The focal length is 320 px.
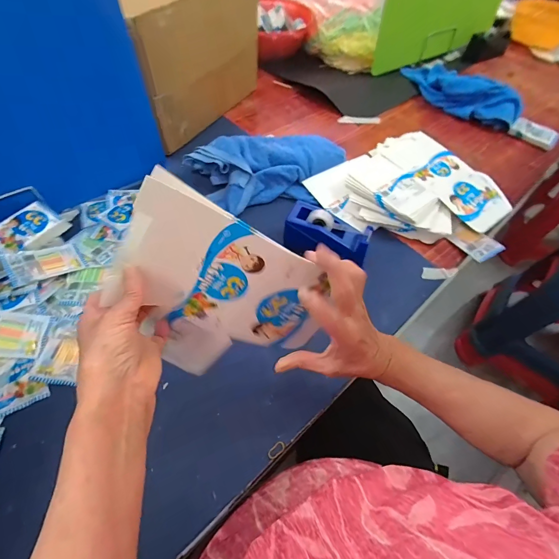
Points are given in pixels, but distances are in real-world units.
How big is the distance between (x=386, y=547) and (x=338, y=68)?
3.912ft

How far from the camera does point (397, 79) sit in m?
0.976

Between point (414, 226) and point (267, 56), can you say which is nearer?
point (414, 226)

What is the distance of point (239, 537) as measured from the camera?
29.6 centimetres

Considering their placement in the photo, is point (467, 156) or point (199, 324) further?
point (467, 156)

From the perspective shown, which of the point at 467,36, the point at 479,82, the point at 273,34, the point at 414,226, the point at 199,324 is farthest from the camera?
the point at 467,36

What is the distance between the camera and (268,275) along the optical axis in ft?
1.064

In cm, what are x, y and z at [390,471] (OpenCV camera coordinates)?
(11.3, 19.6, 32.2)

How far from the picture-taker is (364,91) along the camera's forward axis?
3.404 feet

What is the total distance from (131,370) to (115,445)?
0.054 metres

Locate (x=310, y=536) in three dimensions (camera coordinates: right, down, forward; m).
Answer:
(0.025, 0.208, 0.256)

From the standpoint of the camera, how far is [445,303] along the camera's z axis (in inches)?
62.75

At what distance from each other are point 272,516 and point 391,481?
122 mm

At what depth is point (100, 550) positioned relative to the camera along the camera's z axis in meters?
0.217

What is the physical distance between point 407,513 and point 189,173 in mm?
685

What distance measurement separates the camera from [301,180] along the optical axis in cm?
66.2

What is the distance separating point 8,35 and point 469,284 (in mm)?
1816

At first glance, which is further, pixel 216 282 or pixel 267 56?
pixel 267 56

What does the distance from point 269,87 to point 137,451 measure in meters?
0.950

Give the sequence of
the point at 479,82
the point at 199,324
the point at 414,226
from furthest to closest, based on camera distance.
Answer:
the point at 479,82, the point at 414,226, the point at 199,324

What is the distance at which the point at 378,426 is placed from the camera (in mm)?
520

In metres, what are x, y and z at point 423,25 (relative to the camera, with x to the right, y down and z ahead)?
(0.654, -1.153, 1.434)

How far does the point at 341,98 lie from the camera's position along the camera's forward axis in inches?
42.95
